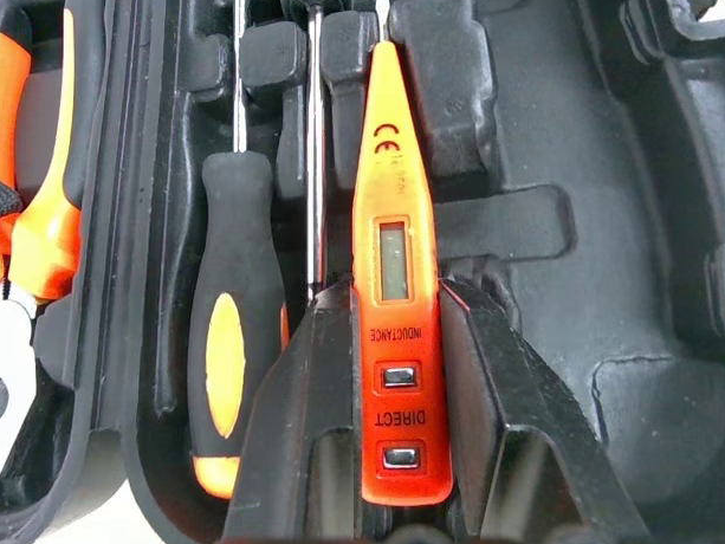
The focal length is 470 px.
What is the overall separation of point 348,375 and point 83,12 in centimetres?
13.5

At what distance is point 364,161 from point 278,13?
0.228ft

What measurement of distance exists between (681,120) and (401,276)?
0.07 m

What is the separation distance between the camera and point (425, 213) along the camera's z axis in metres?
0.10

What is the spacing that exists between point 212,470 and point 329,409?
0.171 feet

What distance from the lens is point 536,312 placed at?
0.363 ft

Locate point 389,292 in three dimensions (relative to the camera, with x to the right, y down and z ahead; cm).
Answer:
(0.5, 0.4, 9.1)

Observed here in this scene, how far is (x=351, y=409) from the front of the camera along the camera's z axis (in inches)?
2.43

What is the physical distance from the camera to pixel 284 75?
0.388ft

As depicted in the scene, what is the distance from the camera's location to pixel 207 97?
0.410ft

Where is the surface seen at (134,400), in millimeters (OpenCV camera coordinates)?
(-50, 28, 102)

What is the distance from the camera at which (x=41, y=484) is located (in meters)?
0.11

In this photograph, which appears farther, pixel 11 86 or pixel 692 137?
pixel 11 86

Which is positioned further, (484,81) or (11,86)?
(11,86)

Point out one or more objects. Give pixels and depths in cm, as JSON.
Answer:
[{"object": "slim orange screwdriver", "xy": [393, 247], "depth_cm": 9.4}]

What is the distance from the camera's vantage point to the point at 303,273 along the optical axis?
115mm

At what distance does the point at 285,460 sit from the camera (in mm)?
57
